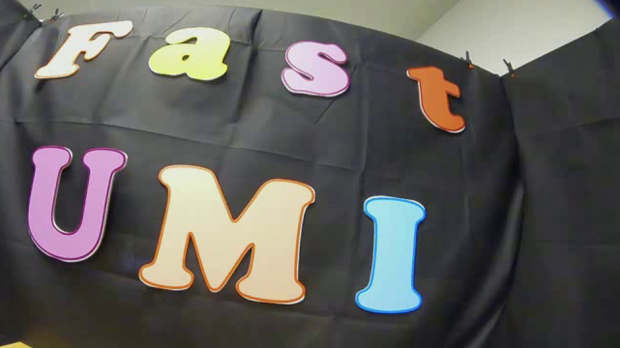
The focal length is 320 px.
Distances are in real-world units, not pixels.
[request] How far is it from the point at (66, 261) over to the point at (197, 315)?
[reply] Approx. 0.332 m
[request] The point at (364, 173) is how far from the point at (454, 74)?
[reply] Approx. 0.658 m
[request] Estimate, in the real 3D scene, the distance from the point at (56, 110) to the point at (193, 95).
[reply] Approx. 0.394 m
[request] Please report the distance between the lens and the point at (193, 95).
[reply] Approx. 0.760 m
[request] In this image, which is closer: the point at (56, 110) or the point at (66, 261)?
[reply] The point at (66, 261)
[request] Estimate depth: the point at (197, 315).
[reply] Approx. 0.549 m
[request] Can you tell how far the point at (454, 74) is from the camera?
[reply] Approx. 1.038 m
